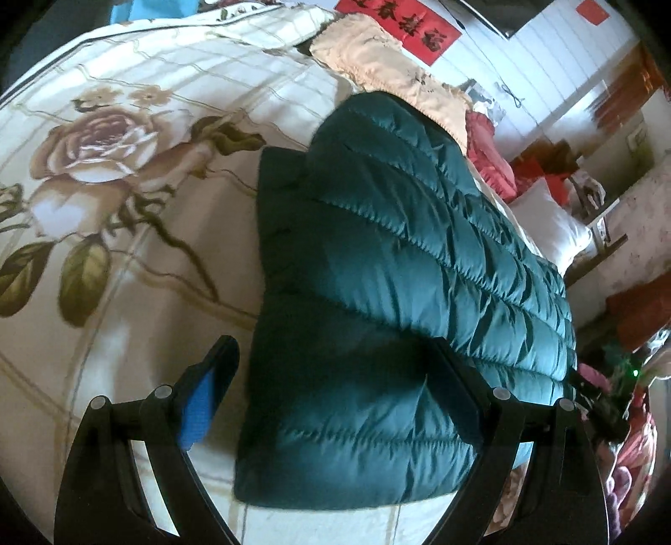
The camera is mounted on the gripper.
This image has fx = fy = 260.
(1) Estimate depth: the bed seen at x=126, y=210. Give it in cm. Answer in JSON.
Solution: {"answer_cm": 12.8}
(2) Which has more distance from the camera: the spot at x=319, y=364 or the spot at x=223, y=285? Answer in JSON.
Solution: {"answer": "spot at x=223, y=285"}
(3) Checking: how far is the spot at x=530, y=344 from my camera right now, in cm? Answer in JSON.
Solution: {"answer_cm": 12.4}
